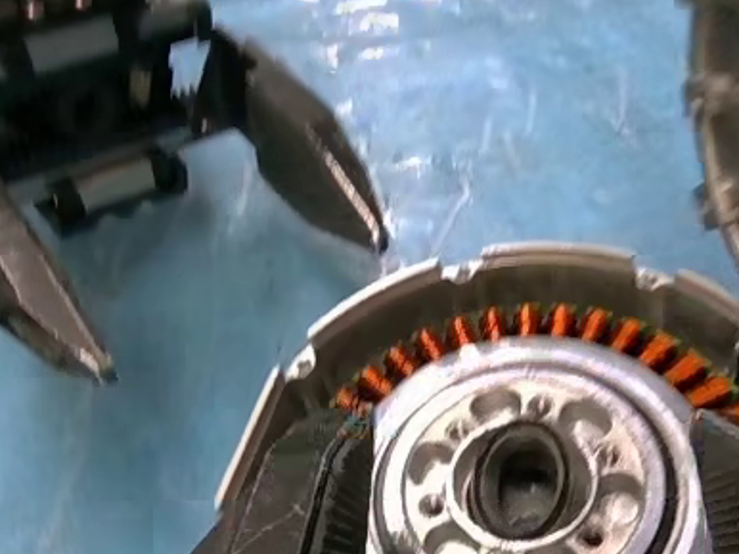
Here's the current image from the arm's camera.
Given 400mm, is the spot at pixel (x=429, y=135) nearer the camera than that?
Yep
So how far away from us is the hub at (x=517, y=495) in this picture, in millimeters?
111mm
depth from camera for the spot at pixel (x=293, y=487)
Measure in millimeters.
78mm
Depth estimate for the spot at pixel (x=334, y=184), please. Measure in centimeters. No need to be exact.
16cm
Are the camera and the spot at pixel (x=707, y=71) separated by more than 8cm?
Yep
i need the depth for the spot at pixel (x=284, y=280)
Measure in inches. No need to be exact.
8in
